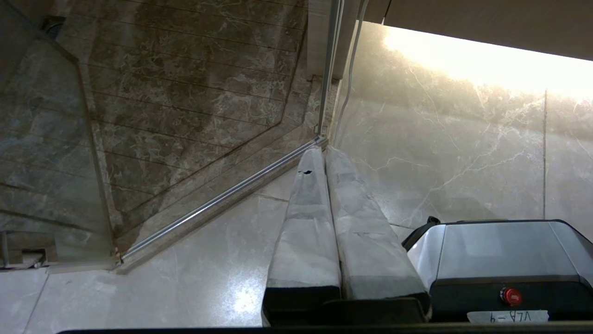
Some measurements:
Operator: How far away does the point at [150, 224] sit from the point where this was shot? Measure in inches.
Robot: The point at [150, 224] sits about 27.1 inches away.
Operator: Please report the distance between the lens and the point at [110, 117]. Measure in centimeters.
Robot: Roughly 77.3 centimeters from the viewpoint.
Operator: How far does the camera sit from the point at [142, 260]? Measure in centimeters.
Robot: Depth: 68.7 centimeters.
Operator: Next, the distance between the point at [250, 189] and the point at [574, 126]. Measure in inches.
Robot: My estimate is 33.1 inches.
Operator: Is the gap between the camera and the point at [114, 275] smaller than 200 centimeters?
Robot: Yep
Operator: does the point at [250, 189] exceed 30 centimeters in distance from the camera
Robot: Yep
